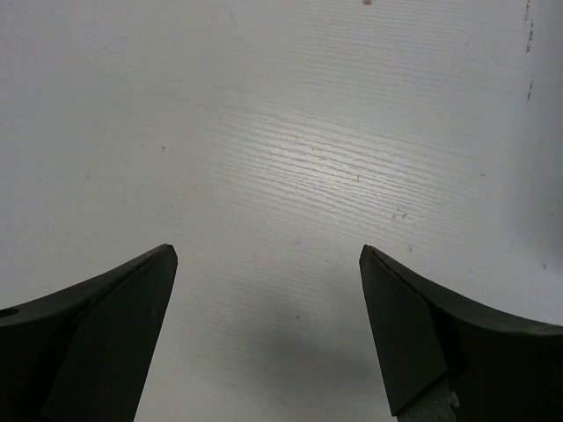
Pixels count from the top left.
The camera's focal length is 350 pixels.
Q: What's the z-distance of pixel (517,182) from the camera? Use a full sentence.
A: The estimated depth of pixel (517,182) from the camera is 22.1 centimetres.
Q: What's the z-distance of pixel (91,357) from the camera? Use a full sentence.
A: The estimated depth of pixel (91,357) from the camera is 8.4 centimetres.
Q: What's the z-distance of pixel (384,84) from the camera? Use a full sentence.
A: The estimated depth of pixel (384,84) from the camera is 24.0 centimetres.
